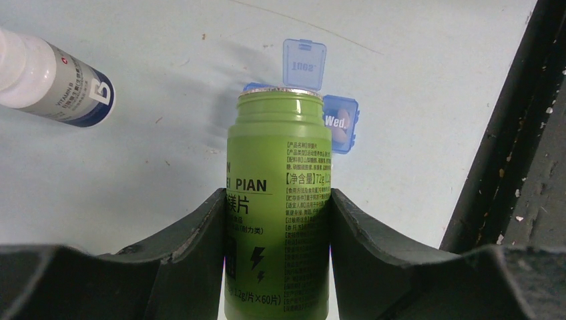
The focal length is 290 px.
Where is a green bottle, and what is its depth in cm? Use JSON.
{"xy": [279, 137], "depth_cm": 11.6}
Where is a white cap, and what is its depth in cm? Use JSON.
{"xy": [15, 71], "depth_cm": 16.8}
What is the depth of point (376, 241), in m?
0.084
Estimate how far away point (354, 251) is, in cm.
9.7
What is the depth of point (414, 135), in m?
0.221
